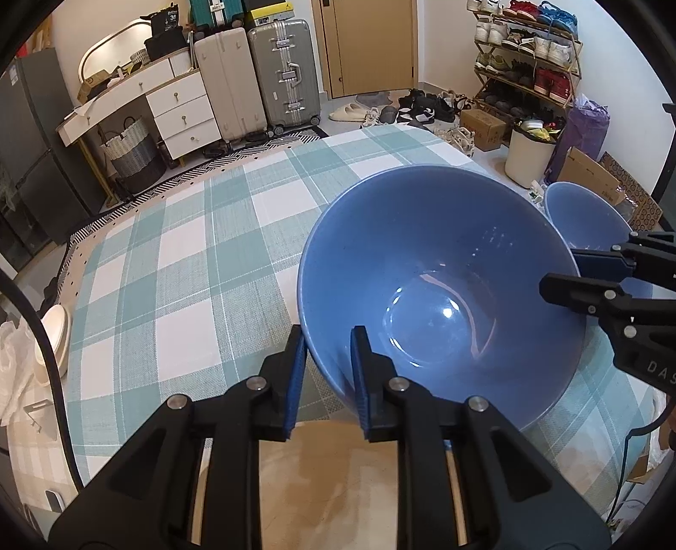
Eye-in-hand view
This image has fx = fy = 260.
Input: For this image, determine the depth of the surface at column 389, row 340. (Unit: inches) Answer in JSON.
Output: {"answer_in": 8.5}
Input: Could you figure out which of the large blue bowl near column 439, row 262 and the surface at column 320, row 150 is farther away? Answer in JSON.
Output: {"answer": "surface at column 320, row 150"}
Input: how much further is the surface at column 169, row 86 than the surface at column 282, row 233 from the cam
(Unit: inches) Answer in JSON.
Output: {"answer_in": 30.4}
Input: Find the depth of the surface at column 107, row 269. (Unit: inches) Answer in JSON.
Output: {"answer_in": 13.8}
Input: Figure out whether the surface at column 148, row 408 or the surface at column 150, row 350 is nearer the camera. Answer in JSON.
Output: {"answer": "surface at column 148, row 408"}
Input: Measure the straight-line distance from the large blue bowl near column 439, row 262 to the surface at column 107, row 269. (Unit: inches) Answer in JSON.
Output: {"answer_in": 21.4}
